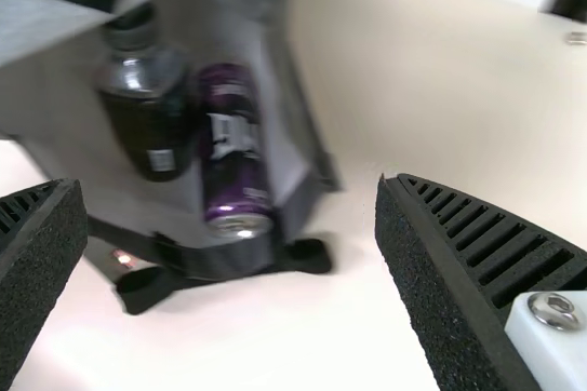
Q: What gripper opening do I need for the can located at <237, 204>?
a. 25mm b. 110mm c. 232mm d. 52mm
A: d
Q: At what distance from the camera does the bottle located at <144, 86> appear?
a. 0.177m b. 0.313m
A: b
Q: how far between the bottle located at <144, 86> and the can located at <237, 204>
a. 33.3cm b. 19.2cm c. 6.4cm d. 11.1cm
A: d
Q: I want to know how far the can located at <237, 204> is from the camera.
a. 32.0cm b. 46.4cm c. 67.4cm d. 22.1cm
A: a
